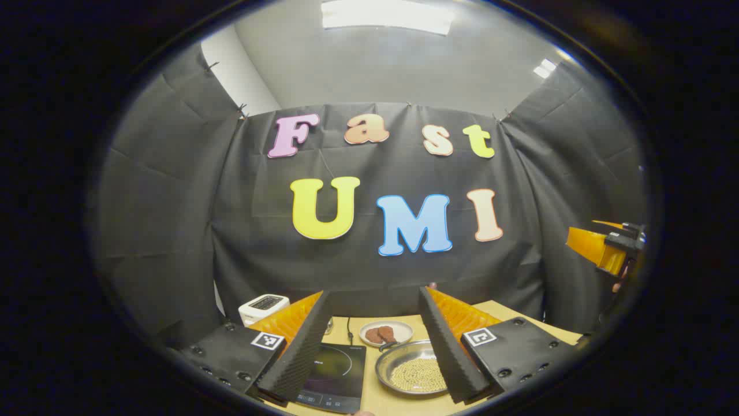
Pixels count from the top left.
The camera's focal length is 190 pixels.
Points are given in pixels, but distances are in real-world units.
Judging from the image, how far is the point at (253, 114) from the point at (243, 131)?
I get 34.5 centimeters.
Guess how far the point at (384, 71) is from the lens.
Somewhere near 187.8 centimeters.
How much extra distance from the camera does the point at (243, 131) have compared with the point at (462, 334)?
The point at (243, 131) sits 94.0 centimeters further back.
